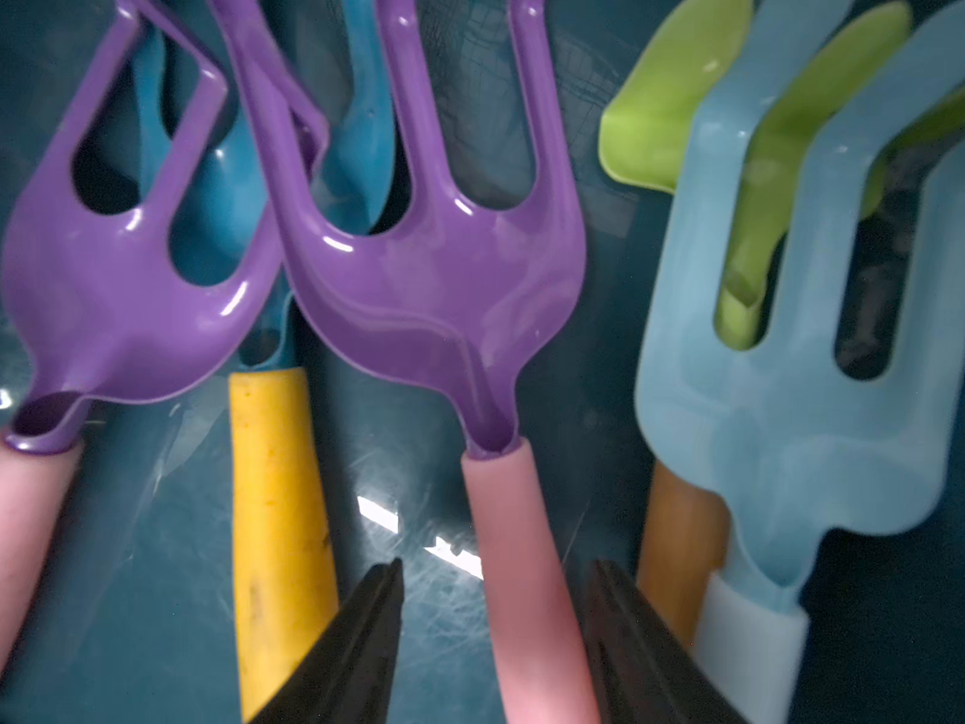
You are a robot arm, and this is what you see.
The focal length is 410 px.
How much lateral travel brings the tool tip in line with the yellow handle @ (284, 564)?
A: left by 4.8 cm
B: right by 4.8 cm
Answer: A
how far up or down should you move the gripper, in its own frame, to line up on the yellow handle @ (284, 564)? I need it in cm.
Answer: Up by 0.4 cm
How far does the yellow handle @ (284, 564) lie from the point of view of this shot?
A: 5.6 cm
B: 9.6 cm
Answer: B
